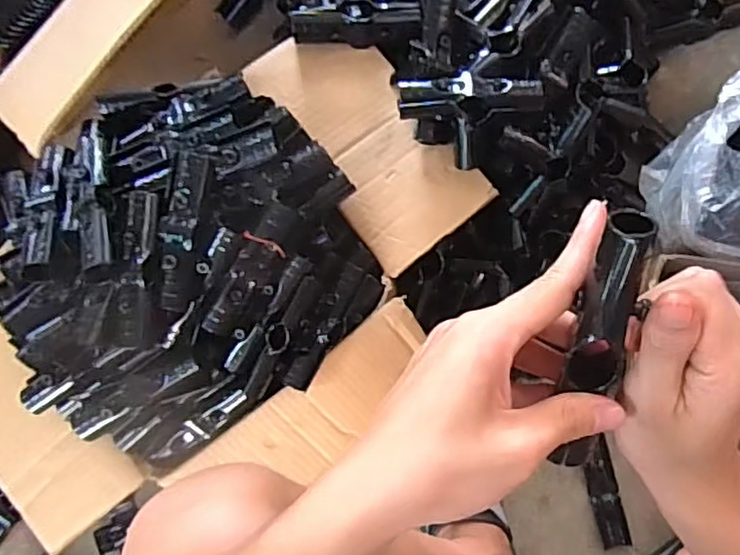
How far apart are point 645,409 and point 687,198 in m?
0.419

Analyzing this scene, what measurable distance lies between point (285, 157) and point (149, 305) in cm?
17.2

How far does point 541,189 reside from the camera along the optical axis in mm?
628

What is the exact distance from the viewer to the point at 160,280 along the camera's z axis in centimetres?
57.9

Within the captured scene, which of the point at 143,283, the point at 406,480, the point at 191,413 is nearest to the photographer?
the point at 406,480

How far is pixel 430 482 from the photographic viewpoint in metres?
0.245

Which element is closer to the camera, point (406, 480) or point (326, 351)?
point (406, 480)

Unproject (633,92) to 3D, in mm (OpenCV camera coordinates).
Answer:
(274, -190, 654)

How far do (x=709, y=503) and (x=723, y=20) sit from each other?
0.655 meters

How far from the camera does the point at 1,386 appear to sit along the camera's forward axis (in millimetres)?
672

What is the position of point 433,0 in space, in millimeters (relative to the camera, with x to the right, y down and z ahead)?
(64, -253, 626)

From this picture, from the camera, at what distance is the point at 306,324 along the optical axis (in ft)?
2.007

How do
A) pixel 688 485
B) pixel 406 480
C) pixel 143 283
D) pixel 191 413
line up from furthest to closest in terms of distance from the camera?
pixel 191 413, pixel 143 283, pixel 688 485, pixel 406 480

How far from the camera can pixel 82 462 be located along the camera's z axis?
0.676 metres

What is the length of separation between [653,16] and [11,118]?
0.693 m

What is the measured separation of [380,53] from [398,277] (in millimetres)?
232

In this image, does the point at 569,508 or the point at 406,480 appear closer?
the point at 406,480

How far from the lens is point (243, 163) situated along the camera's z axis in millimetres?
584

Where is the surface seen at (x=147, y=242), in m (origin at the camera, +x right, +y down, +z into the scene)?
(-0.181, -0.025, 0.580)

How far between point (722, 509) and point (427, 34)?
19.73 inches

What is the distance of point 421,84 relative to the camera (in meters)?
0.607

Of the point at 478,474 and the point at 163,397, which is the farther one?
the point at 163,397

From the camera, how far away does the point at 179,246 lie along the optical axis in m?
0.571
